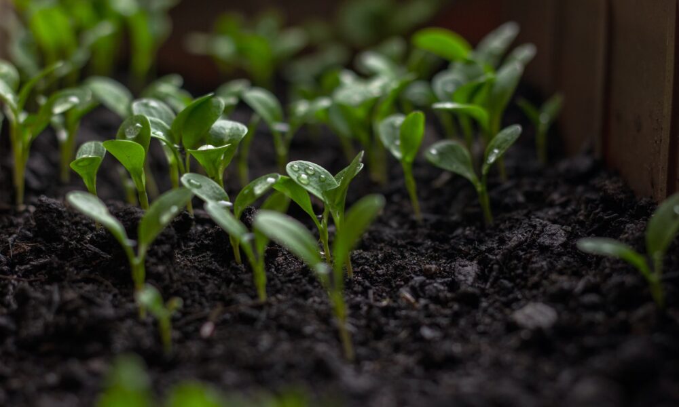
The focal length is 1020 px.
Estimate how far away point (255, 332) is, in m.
0.253
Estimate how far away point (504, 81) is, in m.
0.326
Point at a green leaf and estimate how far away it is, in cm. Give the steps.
Pixel: (356, 226)
Edges: (335, 268), (375, 195)
Size in pixels = √((375 - 335)² + (268 - 195)²) = 83 px
Real size ≈ 2.0 cm
Distance = focal length · real size / size in pixels = 1020 · 2.0 / 83 = 24.6 cm
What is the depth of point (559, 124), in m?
0.392
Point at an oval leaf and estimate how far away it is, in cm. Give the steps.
Pixel: (442, 43)
Edges: (413, 35), (470, 51)
Size in pixels = √((470 - 413)² + (51 - 35)²) = 59 px
Real size ≈ 2.0 cm
Distance = focal length · real size / size in pixels = 1020 · 2.0 / 59 = 34.6 cm
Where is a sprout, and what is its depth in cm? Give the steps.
Pixel: (313, 258)
Edges: (288, 216), (352, 359)
Size in pixels = √((352 - 288)² + (359 - 216)²) = 157 px
Real size ≈ 3.7 cm
Distance = focal length · real size / size in pixels = 1020 · 3.7 / 157 = 24.0 cm
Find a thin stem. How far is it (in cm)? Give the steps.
Pixel: (412, 190)
Edges: (406, 163), (419, 221)
Size in pixels = √((419 - 406)² + (221 - 163)²) = 59 px
Real size ≈ 1.9 cm
Distance = focal length · real size / size in pixels = 1020 · 1.9 / 59 = 32.8 cm
